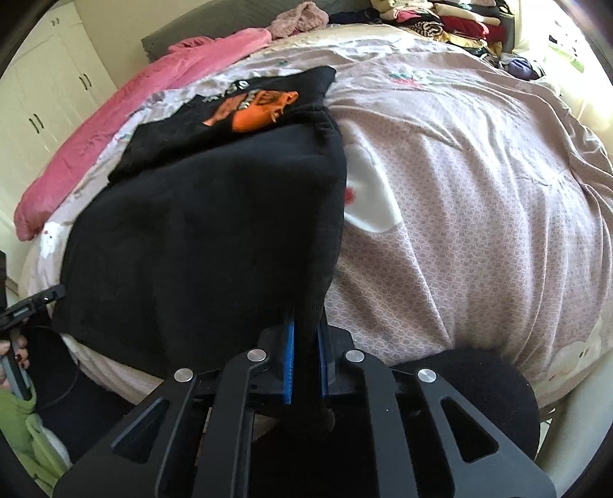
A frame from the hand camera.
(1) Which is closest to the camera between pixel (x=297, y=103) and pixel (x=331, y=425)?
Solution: pixel (x=331, y=425)
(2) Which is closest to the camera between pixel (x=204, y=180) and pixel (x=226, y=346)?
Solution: pixel (x=226, y=346)
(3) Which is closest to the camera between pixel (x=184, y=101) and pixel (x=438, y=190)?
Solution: pixel (x=438, y=190)
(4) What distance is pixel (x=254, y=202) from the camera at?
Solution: 151 mm
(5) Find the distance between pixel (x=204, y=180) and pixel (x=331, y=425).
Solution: 193 mm
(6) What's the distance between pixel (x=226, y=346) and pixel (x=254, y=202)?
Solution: 92 mm
